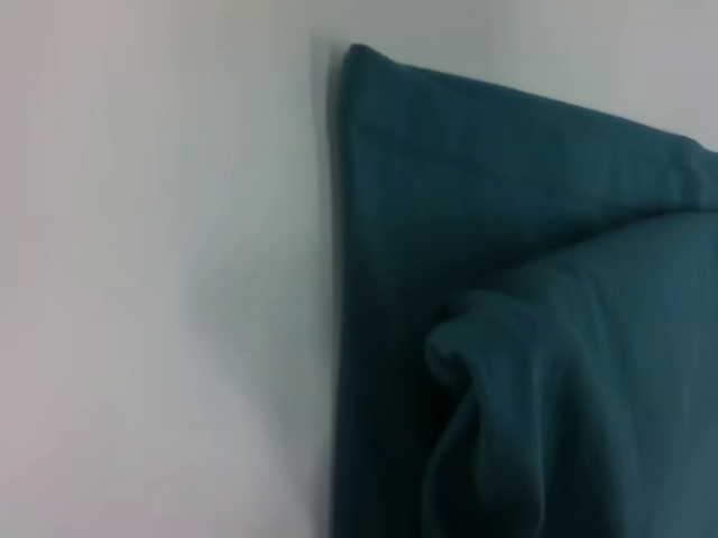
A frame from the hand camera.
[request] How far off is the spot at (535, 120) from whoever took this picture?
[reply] The estimated depth of the spot at (535, 120) from the camera is 23.4 centimeters.
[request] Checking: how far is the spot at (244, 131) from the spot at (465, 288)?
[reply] The spot at (465, 288) lies at a distance from the spot at (244, 131) of about 8.2 centimeters.
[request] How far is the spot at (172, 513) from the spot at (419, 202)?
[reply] Taking depth into account, the spot at (172, 513) and the spot at (419, 202) are 10.8 centimeters apart.
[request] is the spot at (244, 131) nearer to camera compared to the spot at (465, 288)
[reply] yes
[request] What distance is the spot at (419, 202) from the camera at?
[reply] From the lens, the spot at (419, 202) is about 20.3 centimeters away.
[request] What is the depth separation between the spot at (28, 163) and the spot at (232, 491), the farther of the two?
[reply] In this image, the spot at (232, 491) is behind the spot at (28, 163) by roughly 2.4 centimeters.
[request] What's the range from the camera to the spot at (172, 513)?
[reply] The spot at (172, 513) appears at a camera distance of 15.4 centimeters.
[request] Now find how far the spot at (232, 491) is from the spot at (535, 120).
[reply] The spot at (232, 491) lies at a distance from the spot at (535, 120) of about 15.5 centimeters.
